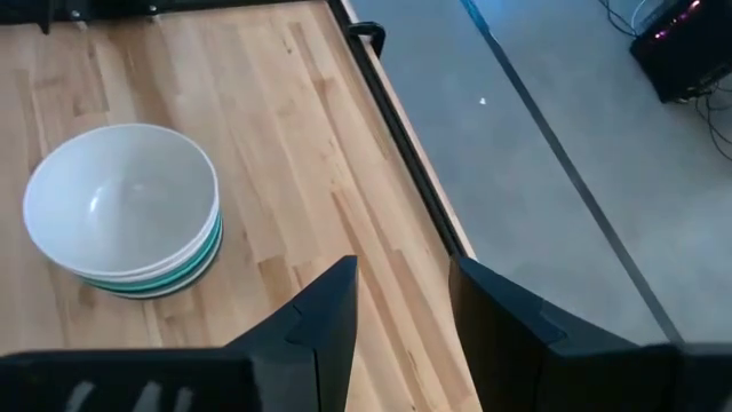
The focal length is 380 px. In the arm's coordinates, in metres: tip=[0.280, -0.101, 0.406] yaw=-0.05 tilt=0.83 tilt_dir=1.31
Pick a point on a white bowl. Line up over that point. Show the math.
White bowl: at (120, 201)
Going straight down, the gripper lands at: (307, 359)
Offset right in the image ≈ -0.209 m
Offset up in the image ≈ 0.137 m
Image right, in the arm's axes = (cos(yaw), sin(yaw)) = (cos(-0.05), sin(-0.05)) = (0.999, -0.050)
Image up, in the arm's axes = (-sin(yaw), cos(yaw)) = (0.050, 0.999)
Move = offset right × image right + offset up × image up = -0.209 × (0.999, -0.050) + 0.137 × (0.050, 0.999) = (-0.202, 0.147) m
Goal = tip + move = (0.280, -0.101) + (-0.202, 0.147) = (0.078, 0.046) m
Distance to move = √((-0.202)² + 0.147²) = 0.250 m
Lined up before moving (within 0.02 m)? 0.250 ≥ 0.02, so no
